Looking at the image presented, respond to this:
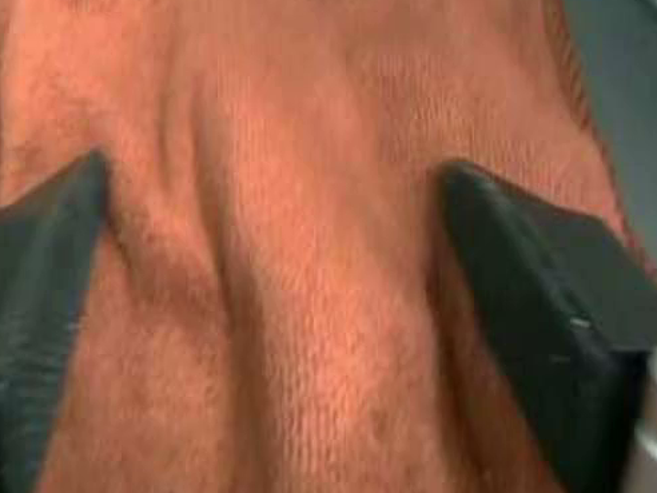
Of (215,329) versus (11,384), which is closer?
(11,384)

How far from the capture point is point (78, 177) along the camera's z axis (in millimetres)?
107

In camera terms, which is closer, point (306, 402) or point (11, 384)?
point (11, 384)

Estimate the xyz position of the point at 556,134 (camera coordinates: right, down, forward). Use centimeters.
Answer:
(4.8, -1.8, 14.9)

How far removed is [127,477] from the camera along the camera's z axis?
10.3 cm

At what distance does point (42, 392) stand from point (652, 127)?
171 millimetres

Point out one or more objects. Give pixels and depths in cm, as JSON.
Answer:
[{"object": "towel", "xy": [271, 229], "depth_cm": 11.2}]

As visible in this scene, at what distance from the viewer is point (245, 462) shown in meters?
0.10

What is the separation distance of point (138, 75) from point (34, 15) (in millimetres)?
29

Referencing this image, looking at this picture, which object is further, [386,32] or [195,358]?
[386,32]

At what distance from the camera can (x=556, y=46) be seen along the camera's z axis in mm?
168

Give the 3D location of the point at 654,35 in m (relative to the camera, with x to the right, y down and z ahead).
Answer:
(0.099, -0.050, 0.217)

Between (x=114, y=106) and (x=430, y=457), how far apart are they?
0.261 ft

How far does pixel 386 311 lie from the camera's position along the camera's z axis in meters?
0.11

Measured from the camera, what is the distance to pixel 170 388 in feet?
0.35

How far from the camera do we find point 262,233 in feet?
0.36

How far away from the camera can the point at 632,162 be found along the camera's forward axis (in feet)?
0.61

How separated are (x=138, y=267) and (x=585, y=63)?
14.7 centimetres
